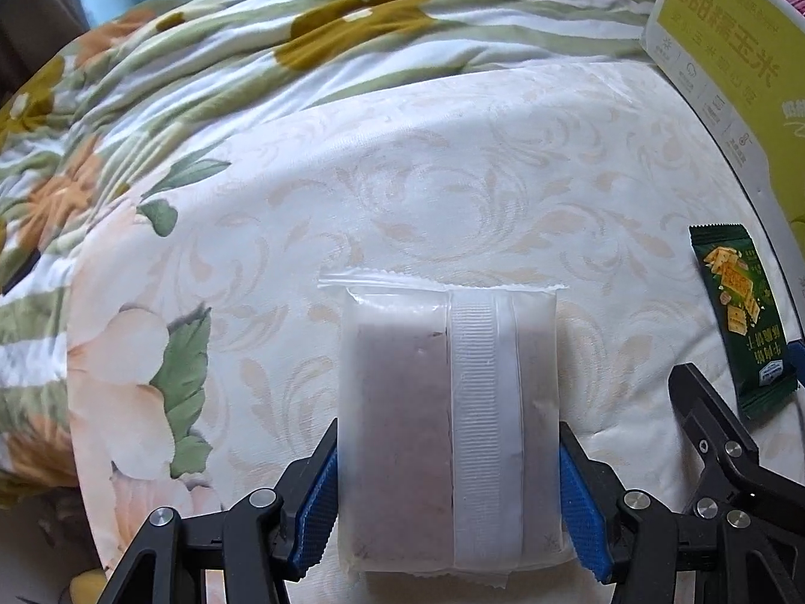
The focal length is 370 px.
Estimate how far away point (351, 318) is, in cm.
10.1
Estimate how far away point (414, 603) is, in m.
0.11
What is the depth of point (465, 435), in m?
0.09
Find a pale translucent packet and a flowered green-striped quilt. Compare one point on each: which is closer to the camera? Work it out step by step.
Pale translucent packet: at (446, 374), depth ~ 9.5 cm
Flowered green-striped quilt: at (196, 67), depth ~ 40.5 cm
Compare the depths: 9.5 < 40.5
Closer: pale translucent packet
